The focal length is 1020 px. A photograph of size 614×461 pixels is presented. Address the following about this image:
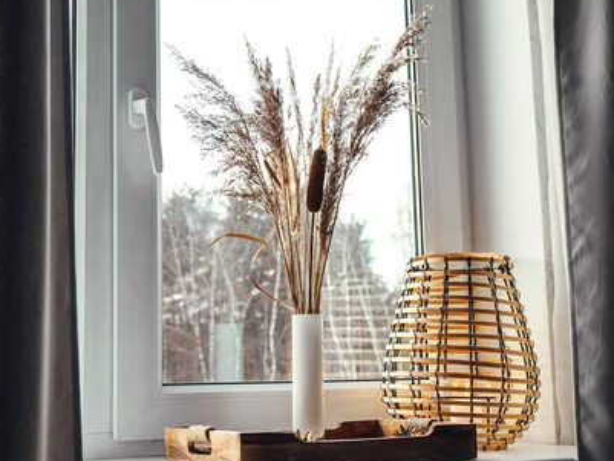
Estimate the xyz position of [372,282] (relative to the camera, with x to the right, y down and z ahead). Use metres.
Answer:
(0.12, 0.09, 1.82)

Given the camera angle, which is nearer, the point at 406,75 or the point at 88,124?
the point at 88,124

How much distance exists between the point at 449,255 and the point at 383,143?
12.9 inches

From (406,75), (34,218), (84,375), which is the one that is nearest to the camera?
(34,218)

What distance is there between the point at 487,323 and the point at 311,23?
2.06 feet

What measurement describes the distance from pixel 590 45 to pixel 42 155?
91 cm

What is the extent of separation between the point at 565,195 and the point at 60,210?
832 mm

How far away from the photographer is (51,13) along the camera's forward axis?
118cm

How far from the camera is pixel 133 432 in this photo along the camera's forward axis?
60.5 inches

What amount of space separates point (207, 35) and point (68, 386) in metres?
0.77

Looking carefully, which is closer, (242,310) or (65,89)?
(65,89)

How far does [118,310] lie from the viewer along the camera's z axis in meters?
1.54

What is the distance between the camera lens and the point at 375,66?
1794 millimetres

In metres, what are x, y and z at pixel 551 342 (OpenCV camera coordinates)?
(0.41, 0.19, 1.73)

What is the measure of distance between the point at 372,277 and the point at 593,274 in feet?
1.34

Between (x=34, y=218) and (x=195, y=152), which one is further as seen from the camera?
(x=195, y=152)

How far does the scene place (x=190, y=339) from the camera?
162cm

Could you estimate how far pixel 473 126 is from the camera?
6.34 ft

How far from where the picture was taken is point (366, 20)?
1.88m

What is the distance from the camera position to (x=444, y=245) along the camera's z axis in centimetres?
188

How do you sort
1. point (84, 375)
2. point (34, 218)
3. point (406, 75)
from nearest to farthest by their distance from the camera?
point (34, 218) < point (84, 375) < point (406, 75)

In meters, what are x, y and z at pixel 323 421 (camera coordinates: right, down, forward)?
(0.03, 0.29, 1.57)

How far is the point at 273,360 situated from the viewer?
1690 millimetres
